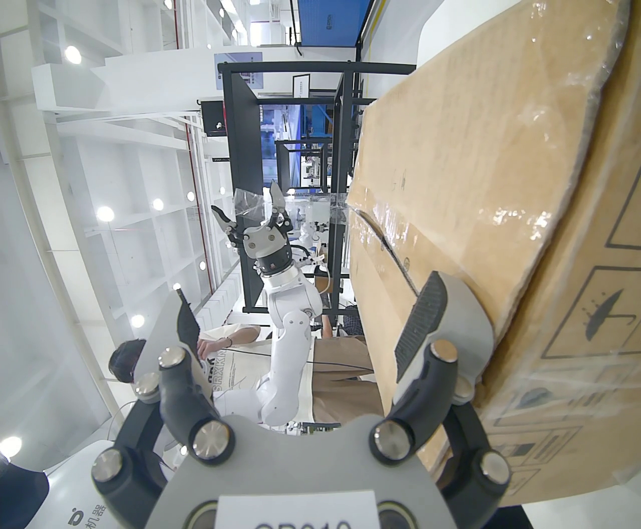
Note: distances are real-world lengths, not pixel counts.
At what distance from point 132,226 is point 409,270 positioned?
5027 millimetres

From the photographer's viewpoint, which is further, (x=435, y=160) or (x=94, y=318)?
(x=94, y=318)

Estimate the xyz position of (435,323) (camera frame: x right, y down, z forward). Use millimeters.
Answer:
(39, 20, 80)

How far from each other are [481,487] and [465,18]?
21.16 inches

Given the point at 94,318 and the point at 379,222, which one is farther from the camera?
the point at 94,318

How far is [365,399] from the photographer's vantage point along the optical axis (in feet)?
2.796

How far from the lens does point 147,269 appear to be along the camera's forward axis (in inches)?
169.55

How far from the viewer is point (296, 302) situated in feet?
1.568

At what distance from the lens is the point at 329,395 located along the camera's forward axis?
2.832 feet

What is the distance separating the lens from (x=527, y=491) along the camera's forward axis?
12.7cm

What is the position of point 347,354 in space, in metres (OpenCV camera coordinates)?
(0.112, 0.341, 0.911)

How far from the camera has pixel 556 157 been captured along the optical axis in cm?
5.8

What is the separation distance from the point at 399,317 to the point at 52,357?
177.06 inches

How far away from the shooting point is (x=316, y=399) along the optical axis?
2.819ft

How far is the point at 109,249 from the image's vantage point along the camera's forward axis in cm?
359.2

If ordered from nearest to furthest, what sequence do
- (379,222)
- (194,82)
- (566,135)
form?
(566,135) < (379,222) < (194,82)

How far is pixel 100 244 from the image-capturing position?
3.466 meters

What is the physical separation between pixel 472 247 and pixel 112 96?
4.492m

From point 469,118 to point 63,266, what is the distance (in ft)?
14.840

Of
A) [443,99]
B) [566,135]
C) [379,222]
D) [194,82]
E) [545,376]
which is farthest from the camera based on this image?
[194,82]

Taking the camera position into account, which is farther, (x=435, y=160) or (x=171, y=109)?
(x=171, y=109)

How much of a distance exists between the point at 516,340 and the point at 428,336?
28 mm

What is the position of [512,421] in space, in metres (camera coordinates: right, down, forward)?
(0.077, 0.061, 0.091)
